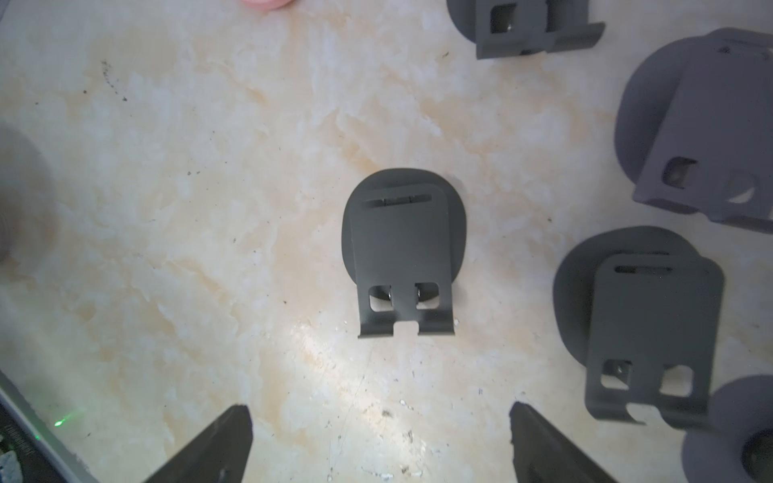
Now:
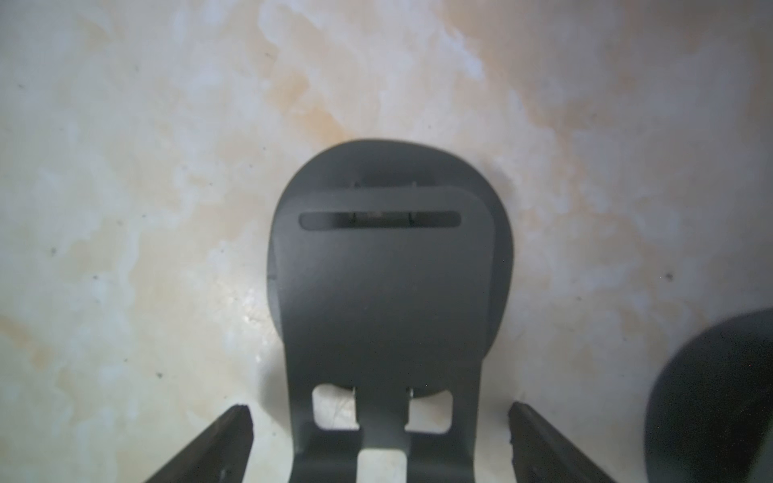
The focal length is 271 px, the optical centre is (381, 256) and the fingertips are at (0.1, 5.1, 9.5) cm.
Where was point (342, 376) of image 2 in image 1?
[383, 279]
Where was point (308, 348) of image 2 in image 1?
[366, 266]
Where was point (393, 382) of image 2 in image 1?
[408, 280]
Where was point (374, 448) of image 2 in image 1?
[402, 320]
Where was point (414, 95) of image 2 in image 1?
[409, 146]
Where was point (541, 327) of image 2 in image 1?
[486, 254]
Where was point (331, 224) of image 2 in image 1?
[374, 205]
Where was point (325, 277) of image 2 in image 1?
[373, 231]
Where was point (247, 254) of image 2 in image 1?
[331, 231]
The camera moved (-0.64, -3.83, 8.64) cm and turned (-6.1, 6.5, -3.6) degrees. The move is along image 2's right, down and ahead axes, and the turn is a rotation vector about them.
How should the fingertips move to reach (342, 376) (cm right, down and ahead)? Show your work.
In image 1: (383, 279)
Lens distortion: small
With the camera's turn undone = (383, 279) rotated by (6.1, -6.5, 3.6) degrees = (352, 249)
Disparity in y = 249 − 376 = -127 px
Pixels from centre = 249 − 256 = -7 px
Depth = (focal length × move down − pixels from centre × move ahead) ÷ disparity = (271 × (-3.83) − (-7) × 8.64) ÷ (-127) = (-1037.93 − (-60.48)) ÷ (-127) = -977.45 ÷ (-127) = 7.7 cm
Right of the camera ≈ -1.1 cm
Down from the camera ≈ 3.2 cm
From the fingertips = (right, down, depth) − fingertips = (-1.1, 3.2, 7.7) − (0.1, 5.1, 9.5) = (-1.2, -1.9, -1.8) cm
Between the fingers? no
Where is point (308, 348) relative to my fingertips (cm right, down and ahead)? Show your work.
In image 1: (366, 266)
Lens distortion: small
With the camera's turn undone = (366, 266) rotated by (6.1, -6.5, 3.6) degrees = (335, 235)
Disparity in y = 235 − 348 = -113 px
Pixels from centre = 235 − 256 = -21 px
Depth = (focal length × move down − pixels from centre × move ahead) ÷ disparity = (271 × (-3.83) − (-21) × 8.64) ÷ (-113) = (-1037.93 − (-181.44)) ÷ (-113) = -856.49 ÷ (-113) = 7.6 cm
Right of the camera ≈ -2.0 cm
Down from the camera ≈ 2.4 cm
From the fingertips = (right, down, depth) − fingertips = (-2.0, 2.4, 7.6) − (0.1, 5.1, 9.5) = (-2.1, -2.7, -1.9) cm
Between the fingers? no
